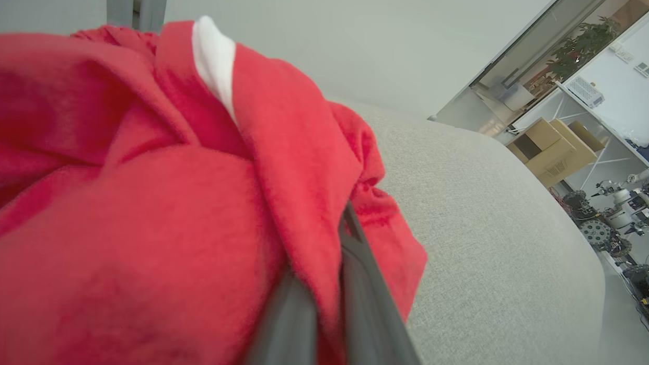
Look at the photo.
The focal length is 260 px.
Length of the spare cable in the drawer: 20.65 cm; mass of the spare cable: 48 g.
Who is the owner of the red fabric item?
The photo does not show who owns the red fabric item.
What's the distance to pixel <577, 146> from the camera position?
Depth: 1828 mm.
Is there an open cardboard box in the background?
Yes, there is.
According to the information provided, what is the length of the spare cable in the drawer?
The spare cable in the drawer is 20.65 cm long.
Determine whether pixel <508, 275> or pixel <499, 109> is closer to the camera.
Pretty sure it's pixel <508, 275>.
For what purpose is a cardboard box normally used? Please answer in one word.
Storage
Tell me how far into the scene the point at pixel <483, 230> sits, measured from the camera.
Its depth is about 331 mm.
Tell which is farther away: pixel <560, 351> or pixel <477, 87>.
The more distant is pixel <477, 87>.
